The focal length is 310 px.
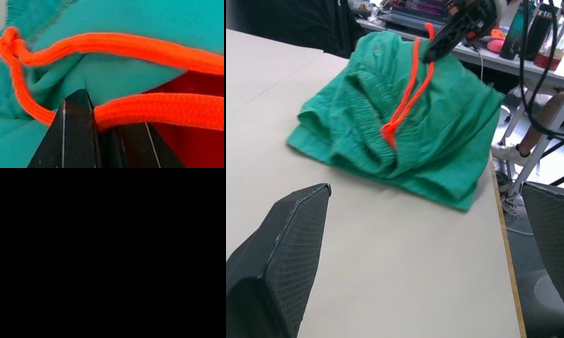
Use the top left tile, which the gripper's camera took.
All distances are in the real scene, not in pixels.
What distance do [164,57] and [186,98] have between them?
1.4 cm

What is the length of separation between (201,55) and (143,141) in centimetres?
2.6

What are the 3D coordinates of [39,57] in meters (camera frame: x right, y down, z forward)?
(-0.027, -0.010, 0.113)

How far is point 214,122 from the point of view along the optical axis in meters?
0.07

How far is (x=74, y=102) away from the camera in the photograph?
8.0 centimetres

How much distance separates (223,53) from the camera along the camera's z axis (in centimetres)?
8.3

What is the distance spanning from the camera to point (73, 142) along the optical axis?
68 millimetres

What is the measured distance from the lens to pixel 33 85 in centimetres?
12.2

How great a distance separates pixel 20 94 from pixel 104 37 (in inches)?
2.07

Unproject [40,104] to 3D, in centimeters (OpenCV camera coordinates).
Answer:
(-2.9, 0.8, 12.3)

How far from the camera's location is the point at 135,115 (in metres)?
0.07

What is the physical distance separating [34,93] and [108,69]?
0.138 ft

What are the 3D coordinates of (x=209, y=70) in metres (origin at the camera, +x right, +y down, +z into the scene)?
(0.024, -0.003, 0.080)

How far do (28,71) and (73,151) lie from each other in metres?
0.07

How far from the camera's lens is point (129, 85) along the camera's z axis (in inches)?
3.35

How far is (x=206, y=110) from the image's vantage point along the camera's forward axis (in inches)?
2.70

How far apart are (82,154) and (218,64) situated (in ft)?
0.13

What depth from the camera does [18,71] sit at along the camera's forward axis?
129 mm
